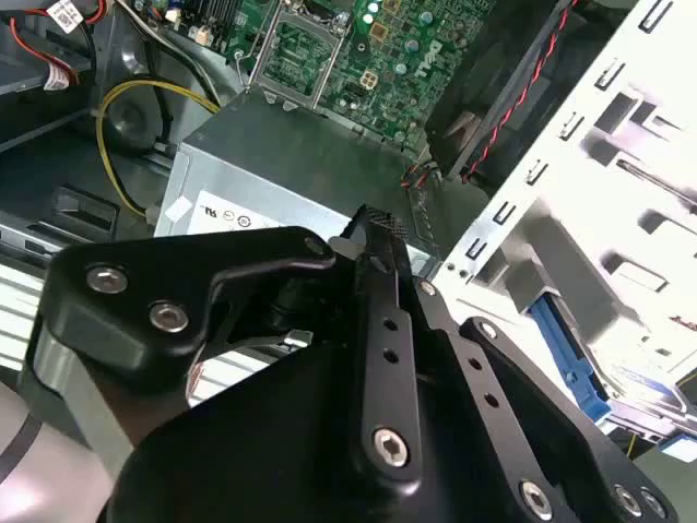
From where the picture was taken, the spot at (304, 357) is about 9 cm away.
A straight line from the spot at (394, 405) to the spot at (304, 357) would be 2 cm long.
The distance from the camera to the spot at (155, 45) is 31 cm.
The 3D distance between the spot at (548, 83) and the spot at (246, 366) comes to 43 cm.
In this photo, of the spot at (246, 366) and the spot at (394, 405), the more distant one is the spot at (246, 366).
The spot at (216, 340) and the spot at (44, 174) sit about 26 cm from each other.
